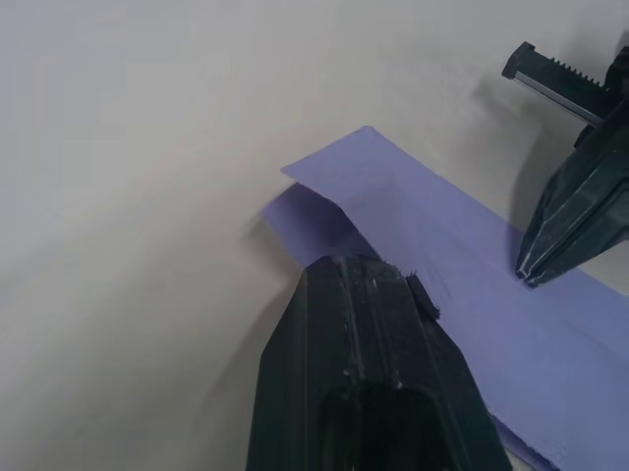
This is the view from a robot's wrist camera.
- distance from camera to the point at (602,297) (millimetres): 121
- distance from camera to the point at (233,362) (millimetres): 90
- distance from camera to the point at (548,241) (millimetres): 113
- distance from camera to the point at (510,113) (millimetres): 175
